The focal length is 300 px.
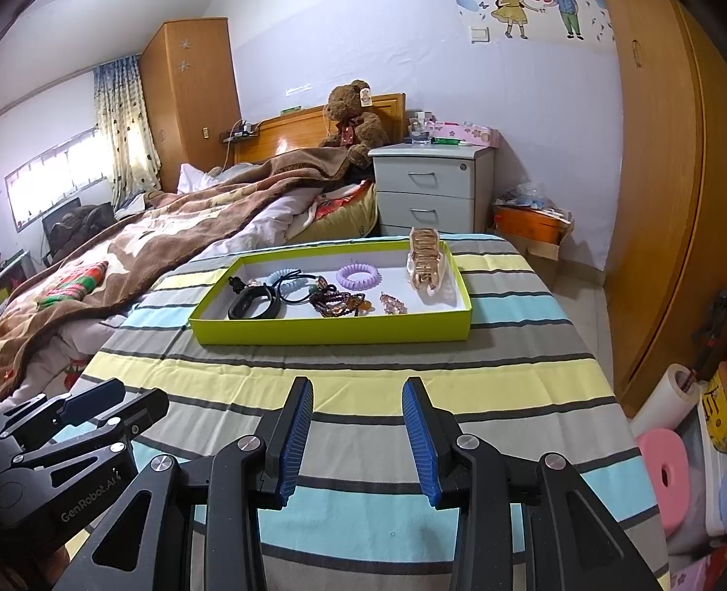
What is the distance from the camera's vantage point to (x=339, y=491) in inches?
6.05

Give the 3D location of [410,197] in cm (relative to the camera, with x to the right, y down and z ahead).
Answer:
(17.5, -36.6, 106.2)

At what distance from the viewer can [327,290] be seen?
33.3 cm

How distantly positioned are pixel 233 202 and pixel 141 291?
737mm

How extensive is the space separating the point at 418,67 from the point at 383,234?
3.025ft

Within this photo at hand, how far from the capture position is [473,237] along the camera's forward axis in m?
0.449

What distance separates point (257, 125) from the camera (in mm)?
1805

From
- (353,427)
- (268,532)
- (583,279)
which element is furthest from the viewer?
(583,279)

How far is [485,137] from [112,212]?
274.8 centimetres

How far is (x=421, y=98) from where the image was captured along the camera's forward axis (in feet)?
4.083

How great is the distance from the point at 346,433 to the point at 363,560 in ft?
0.299

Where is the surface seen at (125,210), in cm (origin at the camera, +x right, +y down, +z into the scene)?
(-201.7, -76.2, 188.2)

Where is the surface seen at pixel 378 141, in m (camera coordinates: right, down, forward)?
(0.069, -0.669, 1.180)

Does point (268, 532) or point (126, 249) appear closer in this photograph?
point (268, 532)

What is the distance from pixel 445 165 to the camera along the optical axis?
3.031ft

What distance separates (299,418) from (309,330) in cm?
17.0

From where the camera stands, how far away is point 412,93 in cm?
125.7

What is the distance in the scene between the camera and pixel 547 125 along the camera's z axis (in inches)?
38.66

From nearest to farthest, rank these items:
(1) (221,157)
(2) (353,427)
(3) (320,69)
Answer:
1. (2) (353,427)
2. (3) (320,69)
3. (1) (221,157)

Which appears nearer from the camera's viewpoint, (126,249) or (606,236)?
(126,249)

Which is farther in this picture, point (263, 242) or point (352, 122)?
point (352, 122)

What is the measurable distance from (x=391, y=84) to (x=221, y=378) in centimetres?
160.5

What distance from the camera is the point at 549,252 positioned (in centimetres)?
102.4
